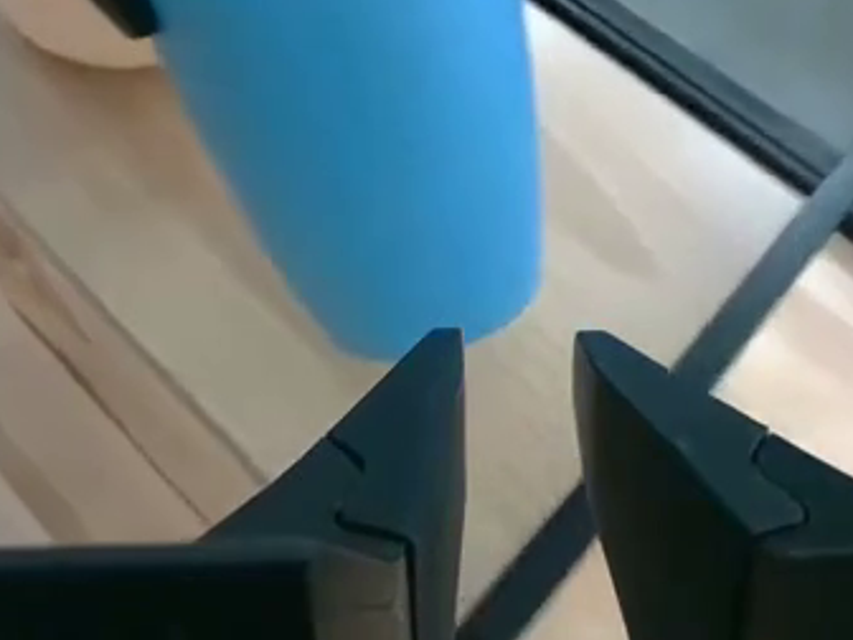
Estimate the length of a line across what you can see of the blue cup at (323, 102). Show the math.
True span: about 6.6 cm
Opposite edges: (201, 136), (526, 46)
Span in pixels = sqrt((526 - 201)^2 + (136 - 46)^2) = 337 px
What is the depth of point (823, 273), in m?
0.468
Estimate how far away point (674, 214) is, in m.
0.276
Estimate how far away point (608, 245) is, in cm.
26.4
